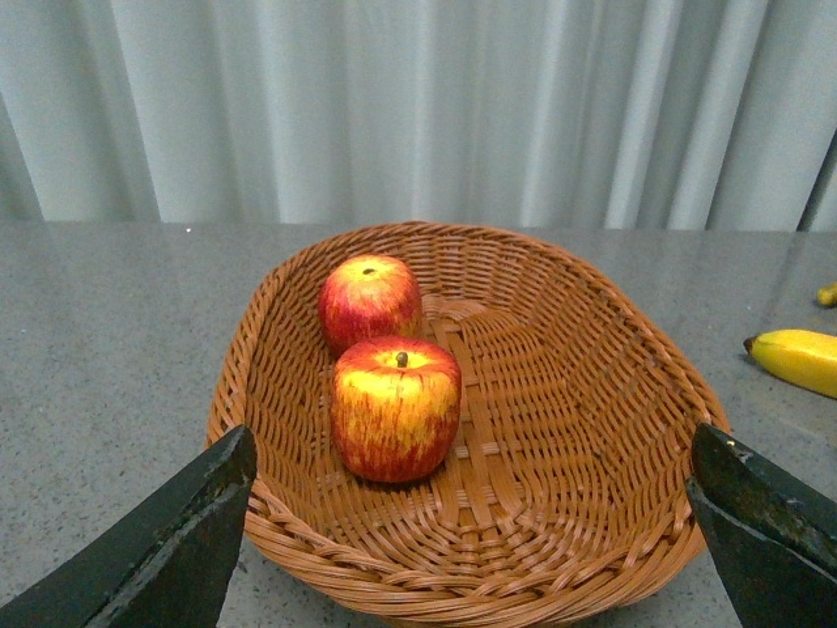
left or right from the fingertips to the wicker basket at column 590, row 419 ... right
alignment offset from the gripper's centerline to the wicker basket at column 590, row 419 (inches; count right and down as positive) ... [3.7, 5.4]
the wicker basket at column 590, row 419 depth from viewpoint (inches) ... 12.3
